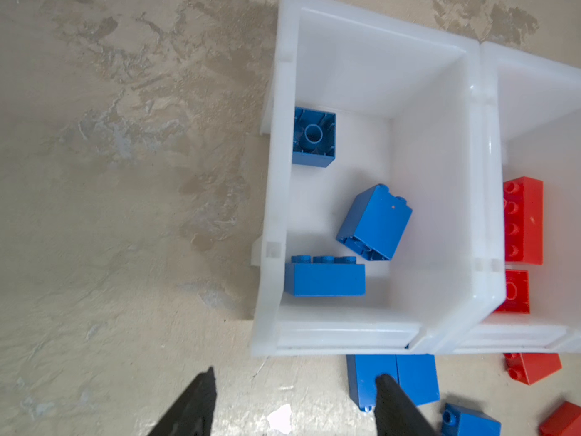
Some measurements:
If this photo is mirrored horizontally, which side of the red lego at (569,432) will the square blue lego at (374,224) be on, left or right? right
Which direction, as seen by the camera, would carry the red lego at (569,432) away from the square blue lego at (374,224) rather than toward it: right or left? right
